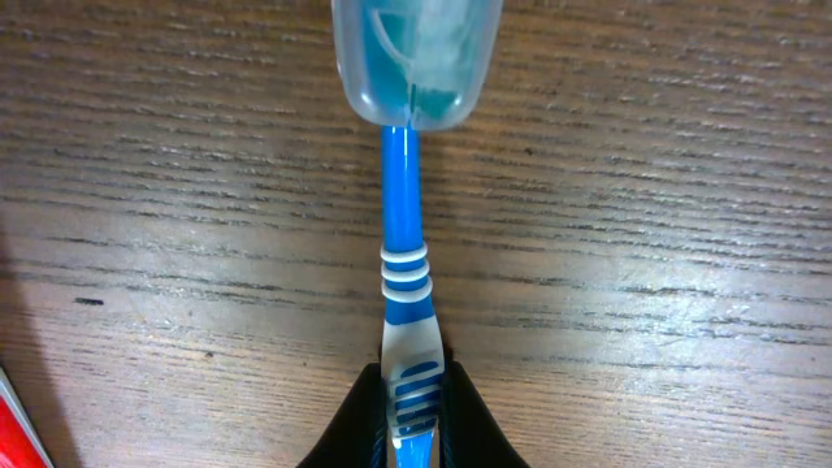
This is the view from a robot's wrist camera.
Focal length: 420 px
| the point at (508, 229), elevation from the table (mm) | 0 |
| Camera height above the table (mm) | 70 |
